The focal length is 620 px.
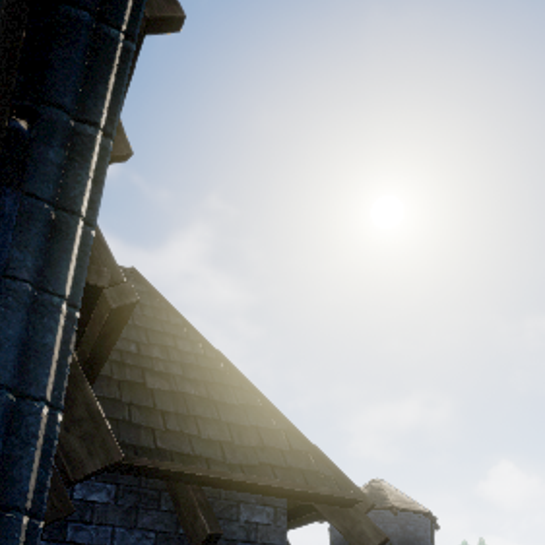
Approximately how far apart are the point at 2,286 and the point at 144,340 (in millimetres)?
5885

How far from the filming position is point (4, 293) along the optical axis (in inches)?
40.4

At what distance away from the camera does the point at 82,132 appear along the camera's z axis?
118cm

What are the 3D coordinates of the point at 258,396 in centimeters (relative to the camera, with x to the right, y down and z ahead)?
(-15, 137, 662)

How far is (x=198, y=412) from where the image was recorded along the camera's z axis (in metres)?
5.94

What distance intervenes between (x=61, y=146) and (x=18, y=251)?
0.69 feet

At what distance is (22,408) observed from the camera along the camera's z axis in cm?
96

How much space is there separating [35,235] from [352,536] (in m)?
5.21

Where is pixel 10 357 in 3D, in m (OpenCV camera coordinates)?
(-0.43, 0.14, 0.98)

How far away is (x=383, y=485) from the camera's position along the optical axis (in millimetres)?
33464

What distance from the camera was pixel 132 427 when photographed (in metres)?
5.38

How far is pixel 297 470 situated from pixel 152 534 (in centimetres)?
150

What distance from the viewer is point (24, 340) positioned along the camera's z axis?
1.01m

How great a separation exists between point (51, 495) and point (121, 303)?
2238mm

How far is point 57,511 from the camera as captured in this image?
4.07m

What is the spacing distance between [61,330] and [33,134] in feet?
1.14

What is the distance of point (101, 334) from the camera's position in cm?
284

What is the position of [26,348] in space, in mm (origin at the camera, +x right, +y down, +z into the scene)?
(-415, 129, 1012)
